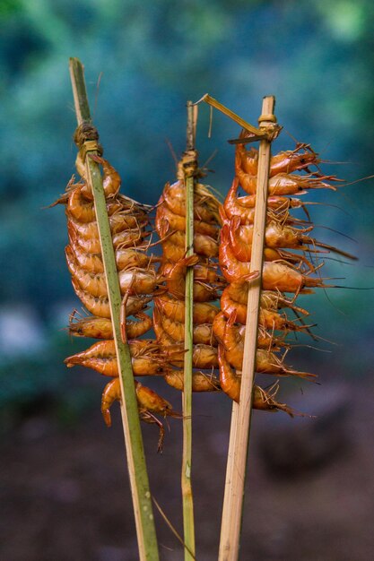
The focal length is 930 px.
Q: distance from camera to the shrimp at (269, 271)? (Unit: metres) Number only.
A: 0.614
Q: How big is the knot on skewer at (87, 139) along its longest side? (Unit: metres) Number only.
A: 0.025
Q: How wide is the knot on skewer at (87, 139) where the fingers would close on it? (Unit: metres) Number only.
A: 0.016
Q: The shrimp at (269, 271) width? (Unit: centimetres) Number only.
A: 1.9
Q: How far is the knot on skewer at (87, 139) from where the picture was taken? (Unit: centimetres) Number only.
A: 63.7
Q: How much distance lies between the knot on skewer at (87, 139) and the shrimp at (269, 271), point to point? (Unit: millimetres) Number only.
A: 154
